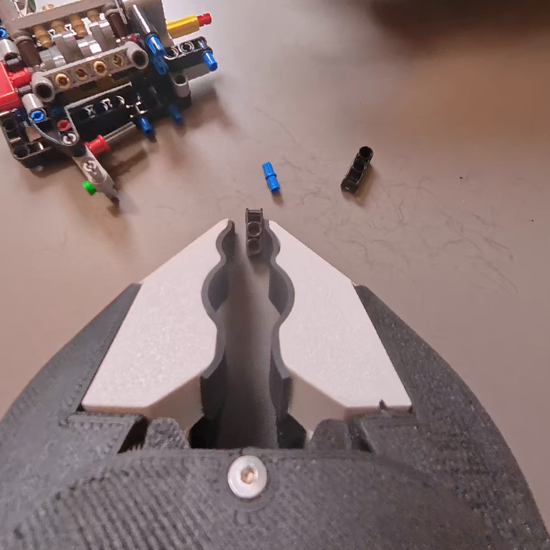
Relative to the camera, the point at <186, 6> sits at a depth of 17.5 cm.
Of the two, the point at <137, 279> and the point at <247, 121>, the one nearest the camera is the point at <137, 279>.
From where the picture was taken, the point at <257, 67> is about 17.3 cm away.
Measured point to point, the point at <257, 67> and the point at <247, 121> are 3.5 cm apart.
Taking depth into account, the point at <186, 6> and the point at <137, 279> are 16.1 cm apart.
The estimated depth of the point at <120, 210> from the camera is 14.8 cm.
